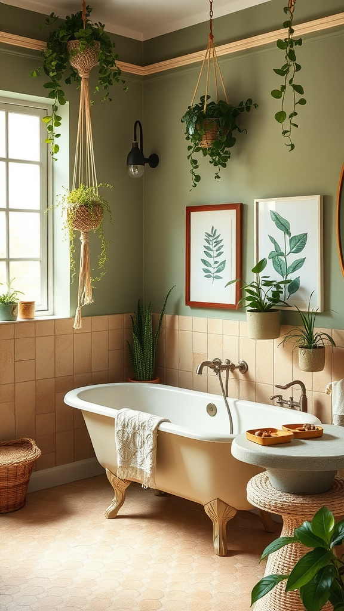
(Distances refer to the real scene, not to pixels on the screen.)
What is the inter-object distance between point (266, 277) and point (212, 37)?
4.84 feet

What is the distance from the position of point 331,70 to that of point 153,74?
4.96 feet

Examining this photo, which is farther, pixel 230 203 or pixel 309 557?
pixel 230 203

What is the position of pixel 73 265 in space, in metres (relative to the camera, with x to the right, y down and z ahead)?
(-0.66, -0.27, 4.25)

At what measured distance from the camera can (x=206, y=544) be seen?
3311mm

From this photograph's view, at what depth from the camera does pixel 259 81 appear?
377 centimetres

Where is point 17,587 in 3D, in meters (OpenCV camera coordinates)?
(-0.69, 1.26, 2.85)

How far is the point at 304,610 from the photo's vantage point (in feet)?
7.53

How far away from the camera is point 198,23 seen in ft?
13.5

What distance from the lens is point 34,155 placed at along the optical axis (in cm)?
424

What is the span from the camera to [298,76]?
3547 millimetres

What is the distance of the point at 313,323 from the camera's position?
3.52 m

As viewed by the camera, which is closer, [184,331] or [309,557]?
[309,557]

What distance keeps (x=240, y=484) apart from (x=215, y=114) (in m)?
2.09

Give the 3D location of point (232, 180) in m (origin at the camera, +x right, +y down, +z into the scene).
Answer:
(0.37, -0.78, 3.97)

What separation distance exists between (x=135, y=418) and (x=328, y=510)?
207 centimetres

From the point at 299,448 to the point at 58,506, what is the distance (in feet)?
6.34

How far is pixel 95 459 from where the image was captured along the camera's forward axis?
4.41 m

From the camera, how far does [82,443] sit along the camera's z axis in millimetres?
4336

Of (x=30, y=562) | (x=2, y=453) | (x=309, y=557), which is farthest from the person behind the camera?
(x=2, y=453)

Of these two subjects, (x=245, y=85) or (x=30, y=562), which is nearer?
(x=30, y=562)

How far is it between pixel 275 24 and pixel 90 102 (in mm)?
1252

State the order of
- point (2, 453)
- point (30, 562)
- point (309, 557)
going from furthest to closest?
point (2, 453) → point (30, 562) → point (309, 557)
